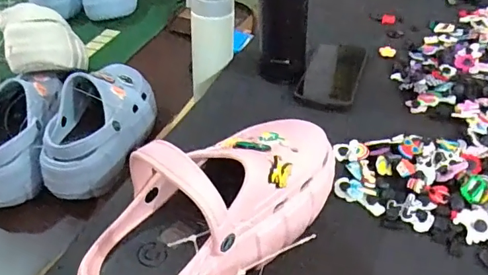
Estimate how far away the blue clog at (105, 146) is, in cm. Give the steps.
Edge pixels: (98, 70), (98, 196)
Actual size across the line of sight ≈ 18.6 cm
Size in pixels = 196 - 70 = 126 px
Focal length ≈ 470 px
Depth = focal length · actual size / size in pixels = 470 · 18.6 / 126 = 69.4 cm
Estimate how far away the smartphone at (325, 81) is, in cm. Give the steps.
Edge pixels: (341, 44), (320, 109)
Actual size across the line of sight ≈ 9.7 cm
Size in pixels = √((341 - 320)² + (109 - 44)²) = 68 px
Depth = focal length · actual size / size in pixels = 470 · 9.7 / 68 = 67.0 cm
